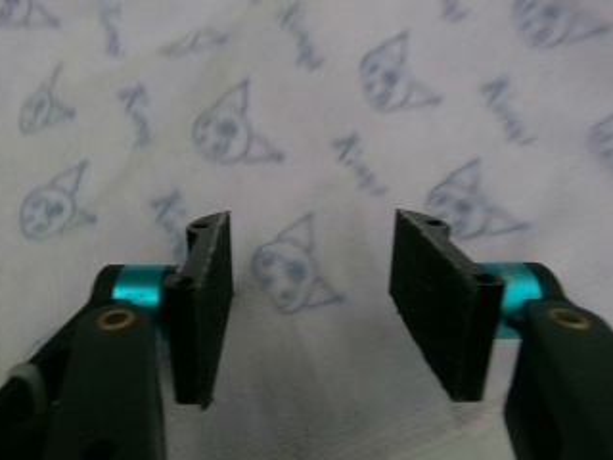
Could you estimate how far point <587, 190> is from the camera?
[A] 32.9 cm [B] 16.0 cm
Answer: B
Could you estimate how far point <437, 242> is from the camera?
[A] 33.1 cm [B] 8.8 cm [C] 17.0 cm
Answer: B
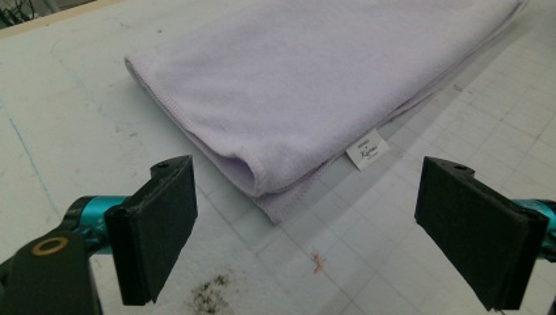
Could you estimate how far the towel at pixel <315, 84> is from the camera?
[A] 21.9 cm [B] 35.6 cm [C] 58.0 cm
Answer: A
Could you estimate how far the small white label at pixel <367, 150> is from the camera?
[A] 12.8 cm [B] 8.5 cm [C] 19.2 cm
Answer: C
